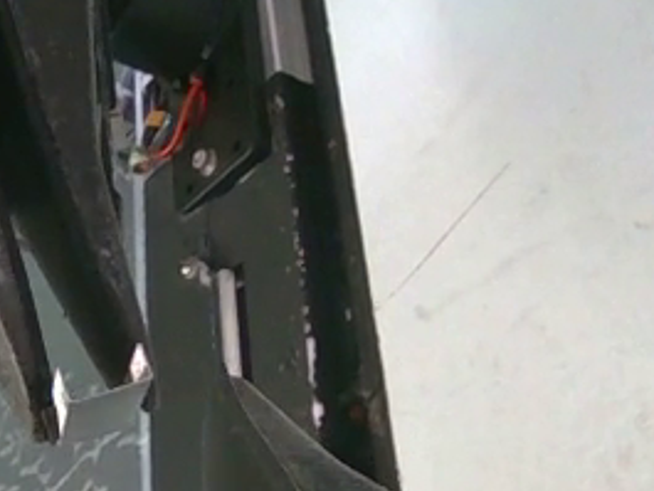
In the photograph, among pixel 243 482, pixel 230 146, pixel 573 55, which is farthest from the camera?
pixel 230 146

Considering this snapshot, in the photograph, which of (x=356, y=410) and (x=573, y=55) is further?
(x=356, y=410)

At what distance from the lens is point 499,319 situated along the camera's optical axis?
1.244 ft

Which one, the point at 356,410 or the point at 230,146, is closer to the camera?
the point at 356,410

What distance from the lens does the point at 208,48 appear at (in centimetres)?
55.3

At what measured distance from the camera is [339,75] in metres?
0.491

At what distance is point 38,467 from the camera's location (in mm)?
607

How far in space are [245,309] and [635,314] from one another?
19.6 cm

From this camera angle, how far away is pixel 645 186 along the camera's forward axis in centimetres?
35.1

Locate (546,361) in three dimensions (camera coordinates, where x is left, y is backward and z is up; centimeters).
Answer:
(-6.6, -36.1, -3.7)

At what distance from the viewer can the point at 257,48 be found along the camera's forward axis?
0.533 metres

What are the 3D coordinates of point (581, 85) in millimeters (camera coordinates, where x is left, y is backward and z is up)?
(-80, -381, 53)

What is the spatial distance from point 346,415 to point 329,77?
15.9cm

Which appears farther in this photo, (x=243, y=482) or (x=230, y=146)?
(x=230, y=146)

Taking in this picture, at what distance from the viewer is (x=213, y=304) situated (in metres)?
0.509

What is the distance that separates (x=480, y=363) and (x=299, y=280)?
109 millimetres

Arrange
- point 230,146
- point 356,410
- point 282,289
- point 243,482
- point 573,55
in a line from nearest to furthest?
1. point 243,482
2. point 573,55
3. point 356,410
4. point 282,289
5. point 230,146

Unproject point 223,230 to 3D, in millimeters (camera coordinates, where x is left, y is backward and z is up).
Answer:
(52, -521, 7)

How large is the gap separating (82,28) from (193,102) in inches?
14.85

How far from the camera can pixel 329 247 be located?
18.68 inches

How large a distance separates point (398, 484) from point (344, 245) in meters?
0.115

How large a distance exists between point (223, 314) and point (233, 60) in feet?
0.434

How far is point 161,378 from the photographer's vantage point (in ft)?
1.726
